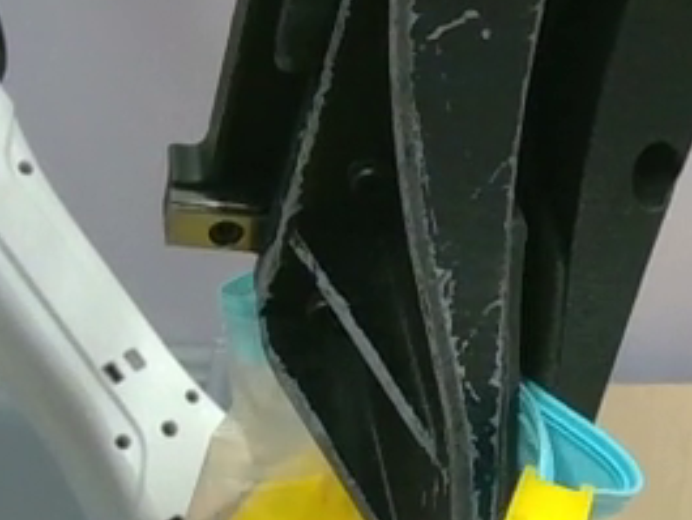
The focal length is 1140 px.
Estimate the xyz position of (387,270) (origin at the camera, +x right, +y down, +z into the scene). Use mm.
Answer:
(7, 2, 181)

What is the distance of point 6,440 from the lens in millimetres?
708

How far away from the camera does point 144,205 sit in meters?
0.72

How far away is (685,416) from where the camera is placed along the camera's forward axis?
710 millimetres

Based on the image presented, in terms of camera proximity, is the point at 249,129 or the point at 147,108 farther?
the point at 147,108

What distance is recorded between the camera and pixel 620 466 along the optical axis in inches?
5.88

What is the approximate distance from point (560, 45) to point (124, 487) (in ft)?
1.05

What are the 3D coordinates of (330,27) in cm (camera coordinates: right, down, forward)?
(-0.2, -3.3, 17.0)

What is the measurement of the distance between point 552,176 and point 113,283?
12.54 inches

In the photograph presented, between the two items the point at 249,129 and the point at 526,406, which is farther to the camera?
the point at 249,129

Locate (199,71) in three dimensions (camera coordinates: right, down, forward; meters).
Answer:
(-0.079, -0.104, 0.671)

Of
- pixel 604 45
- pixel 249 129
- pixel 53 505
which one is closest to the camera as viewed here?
pixel 604 45

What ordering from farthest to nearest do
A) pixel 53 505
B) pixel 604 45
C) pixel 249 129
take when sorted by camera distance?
pixel 53 505, pixel 249 129, pixel 604 45

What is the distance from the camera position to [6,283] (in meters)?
0.44

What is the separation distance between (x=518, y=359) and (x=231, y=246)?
0.222ft

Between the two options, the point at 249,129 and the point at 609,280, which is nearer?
the point at 609,280

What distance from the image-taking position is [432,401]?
16.3 centimetres

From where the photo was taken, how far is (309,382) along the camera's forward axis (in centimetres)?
19.4

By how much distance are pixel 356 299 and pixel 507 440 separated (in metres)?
0.04

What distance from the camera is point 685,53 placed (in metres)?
0.16

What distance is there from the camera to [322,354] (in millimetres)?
195

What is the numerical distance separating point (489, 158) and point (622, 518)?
0.53 meters

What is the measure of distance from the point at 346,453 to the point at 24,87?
544 millimetres
